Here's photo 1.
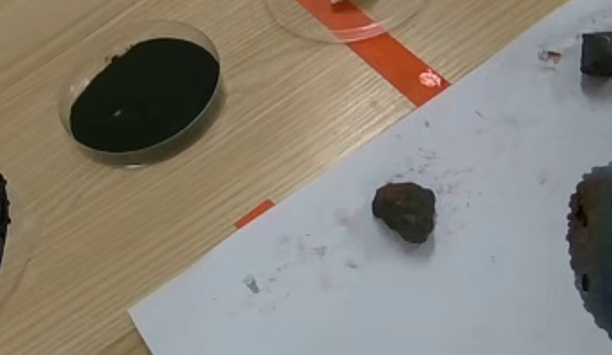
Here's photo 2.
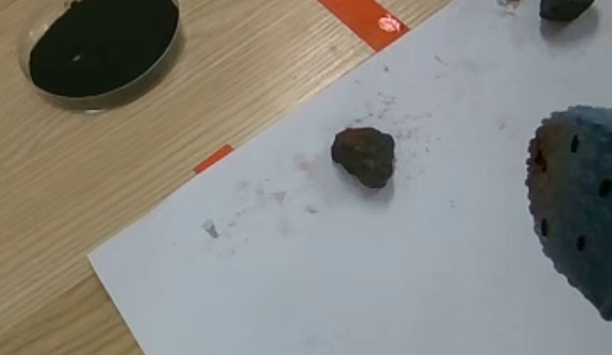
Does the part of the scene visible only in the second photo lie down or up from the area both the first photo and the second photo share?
Down.
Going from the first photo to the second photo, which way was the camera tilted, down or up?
Down.
